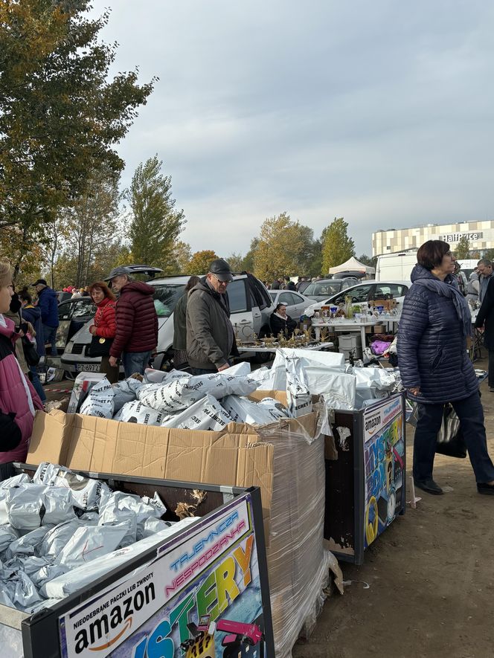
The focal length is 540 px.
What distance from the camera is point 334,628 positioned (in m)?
2.75

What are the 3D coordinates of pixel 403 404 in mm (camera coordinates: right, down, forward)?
(1148, 556, 3959)

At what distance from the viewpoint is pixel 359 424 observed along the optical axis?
3090mm

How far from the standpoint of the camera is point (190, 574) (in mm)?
1554

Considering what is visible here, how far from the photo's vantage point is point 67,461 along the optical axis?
2617mm

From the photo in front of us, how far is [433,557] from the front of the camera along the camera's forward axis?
11.3 ft

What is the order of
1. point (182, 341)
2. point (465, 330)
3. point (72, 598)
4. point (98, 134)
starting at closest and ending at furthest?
point (72, 598), point (465, 330), point (182, 341), point (98, 134)

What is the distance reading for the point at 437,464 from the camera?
5.21 m

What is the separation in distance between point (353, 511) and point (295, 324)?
813cm

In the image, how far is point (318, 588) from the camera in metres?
2.81

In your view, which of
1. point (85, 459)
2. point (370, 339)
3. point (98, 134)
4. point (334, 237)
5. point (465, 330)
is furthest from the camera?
point (334, 237)

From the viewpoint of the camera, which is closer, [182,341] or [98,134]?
[182,341]

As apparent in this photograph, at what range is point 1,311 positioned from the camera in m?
2.71

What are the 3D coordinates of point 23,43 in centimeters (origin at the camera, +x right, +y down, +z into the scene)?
(-404, -516, 977)

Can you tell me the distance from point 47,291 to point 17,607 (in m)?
9.70

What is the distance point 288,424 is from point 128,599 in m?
1.24

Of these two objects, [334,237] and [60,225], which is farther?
[334,237]

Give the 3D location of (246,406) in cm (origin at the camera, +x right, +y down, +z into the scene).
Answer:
(0, 39, 272)

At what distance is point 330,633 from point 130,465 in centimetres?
134

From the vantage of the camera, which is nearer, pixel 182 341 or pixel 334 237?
pixel 182 341

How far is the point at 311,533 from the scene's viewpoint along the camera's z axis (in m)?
2.71

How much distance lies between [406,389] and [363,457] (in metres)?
1.18

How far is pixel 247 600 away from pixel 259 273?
160ft
